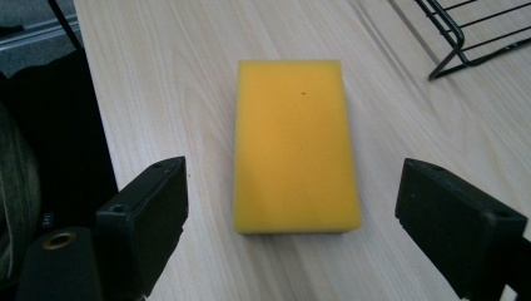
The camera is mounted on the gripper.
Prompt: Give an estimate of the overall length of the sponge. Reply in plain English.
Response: I make the sponge about 10.8 cm.

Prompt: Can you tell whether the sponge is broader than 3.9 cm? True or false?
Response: true

